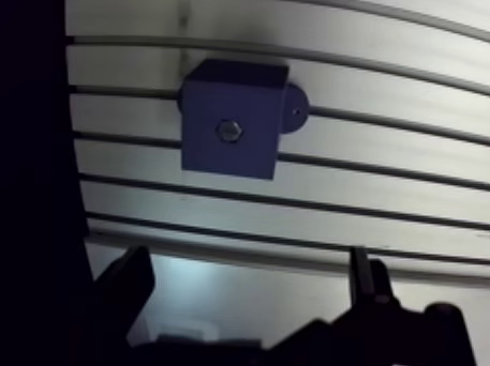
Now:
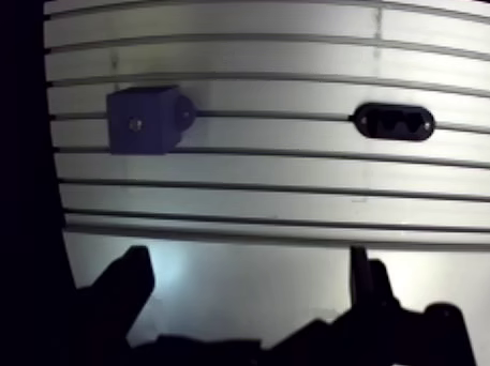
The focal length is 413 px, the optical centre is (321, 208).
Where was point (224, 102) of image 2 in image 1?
[350, 100]
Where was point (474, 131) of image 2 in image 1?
out of view
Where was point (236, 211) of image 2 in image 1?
[336, 237]
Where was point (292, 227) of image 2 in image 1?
[400, 258]
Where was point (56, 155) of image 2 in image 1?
[77, 142]
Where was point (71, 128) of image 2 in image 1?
[102, 108]
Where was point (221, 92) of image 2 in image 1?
[348, 86]
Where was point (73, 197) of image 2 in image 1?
[99, 199]
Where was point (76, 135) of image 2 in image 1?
[109, 117]
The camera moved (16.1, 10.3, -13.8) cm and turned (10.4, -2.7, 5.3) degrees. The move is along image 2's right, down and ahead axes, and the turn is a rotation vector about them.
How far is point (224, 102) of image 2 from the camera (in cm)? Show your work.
In image 1: (350, 100)
Lens distortion: too large to triangulate
Estimated depth ≈ 50.4 cm
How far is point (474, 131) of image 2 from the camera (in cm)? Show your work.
In image 1: out of view, so can't triangulate
Estimated depth ≈ 52.6 cm
